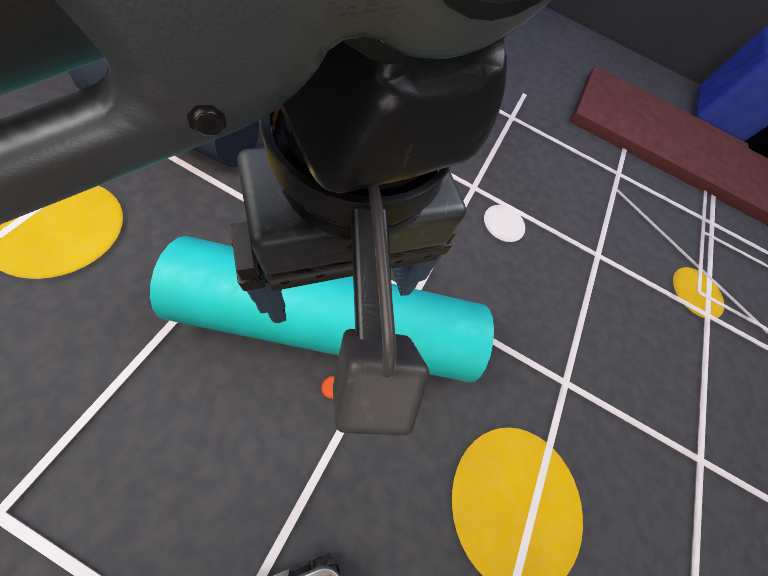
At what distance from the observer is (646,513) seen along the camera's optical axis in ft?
3.389

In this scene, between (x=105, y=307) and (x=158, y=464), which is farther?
(x=105, y=307)

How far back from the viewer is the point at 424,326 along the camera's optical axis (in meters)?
0.881

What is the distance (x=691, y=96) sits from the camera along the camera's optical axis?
83.90 inches

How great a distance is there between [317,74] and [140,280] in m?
1.268

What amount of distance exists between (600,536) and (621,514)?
0.110 m

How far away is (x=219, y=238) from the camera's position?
1157 millimetres

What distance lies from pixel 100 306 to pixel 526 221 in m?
1.685

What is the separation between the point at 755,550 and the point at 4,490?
7.477ft

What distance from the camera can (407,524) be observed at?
910mm

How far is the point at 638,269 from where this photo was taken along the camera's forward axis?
1.443 m

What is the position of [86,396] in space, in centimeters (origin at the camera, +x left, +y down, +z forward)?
(86.8, 31.7, 90.1)

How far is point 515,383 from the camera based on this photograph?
3.711 feet

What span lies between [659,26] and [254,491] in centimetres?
346.0

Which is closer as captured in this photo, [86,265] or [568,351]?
[86,265]

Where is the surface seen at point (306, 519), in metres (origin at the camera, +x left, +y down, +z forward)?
(0.220, 0.656, 0.875)

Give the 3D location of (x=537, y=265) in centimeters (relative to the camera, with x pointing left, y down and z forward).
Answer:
(-67.3, -9.9, 135.4)

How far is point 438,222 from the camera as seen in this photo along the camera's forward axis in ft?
0.460

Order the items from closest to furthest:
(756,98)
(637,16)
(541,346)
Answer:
(541,346)
(756,98)
(637,16)

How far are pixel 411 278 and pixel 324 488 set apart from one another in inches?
36.45

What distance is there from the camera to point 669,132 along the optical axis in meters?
1.812

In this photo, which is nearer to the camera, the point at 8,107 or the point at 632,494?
the point at 632,494

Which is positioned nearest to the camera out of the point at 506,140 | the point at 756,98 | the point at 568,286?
the point at 568,286
